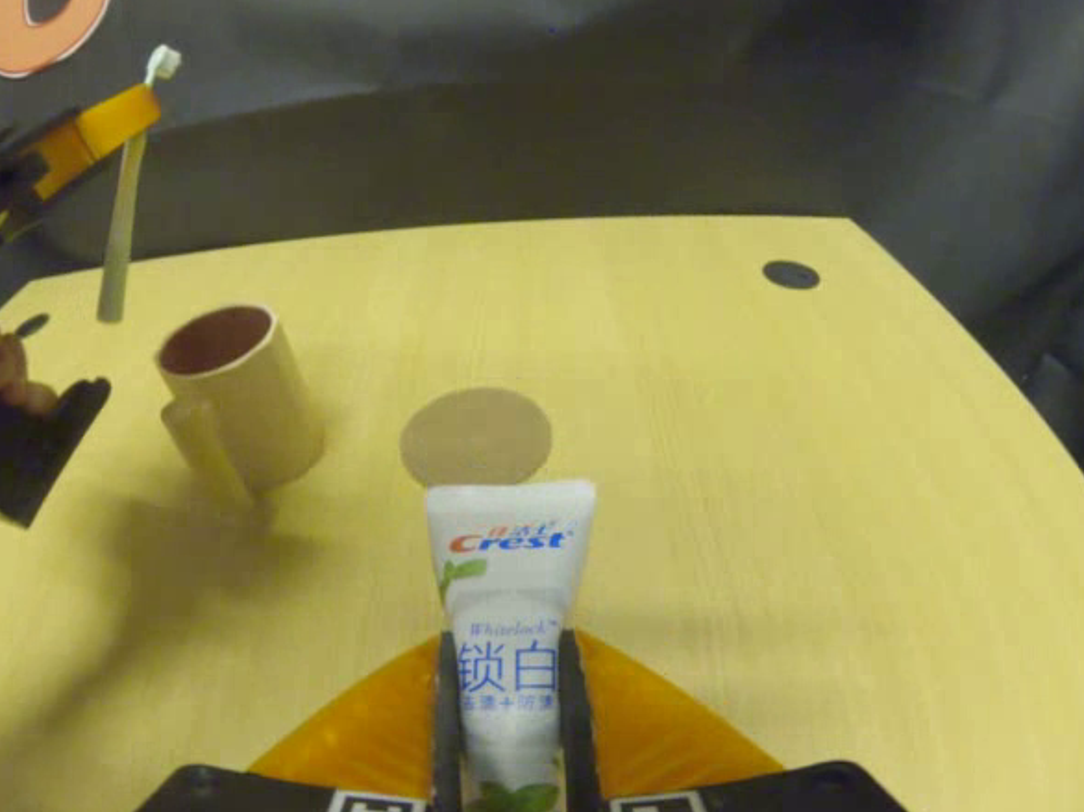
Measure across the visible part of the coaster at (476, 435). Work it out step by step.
Actual span ≈ 9.5 cm
Opposite edges: (399, 439), (551, 433)
Span in the image = √((551 - 399)² + (439 - 433)²) = 152 px
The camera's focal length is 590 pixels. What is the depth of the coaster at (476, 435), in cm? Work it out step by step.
Distance from the camera = focal length × actual span / span in the image = 590 × 9.5 / 152 = 36.9 cm
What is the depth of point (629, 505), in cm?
31.6
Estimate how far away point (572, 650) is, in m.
0.129
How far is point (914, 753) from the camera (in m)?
0.172
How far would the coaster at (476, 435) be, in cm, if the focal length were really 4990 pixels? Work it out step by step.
Distance from the camera = focal length × actual span / span in the image = 4990 × 9.5 / 152 = 311.9 cm
